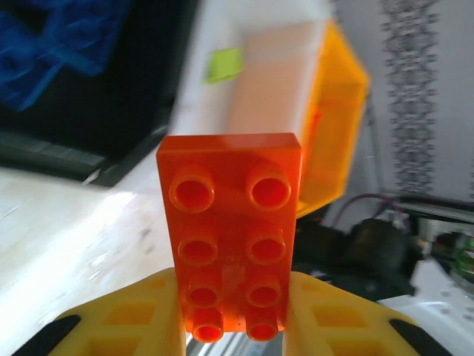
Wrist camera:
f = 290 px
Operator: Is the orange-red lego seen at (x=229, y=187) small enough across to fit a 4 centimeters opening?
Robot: yes
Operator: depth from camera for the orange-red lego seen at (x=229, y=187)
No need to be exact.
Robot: ~6 centimeters
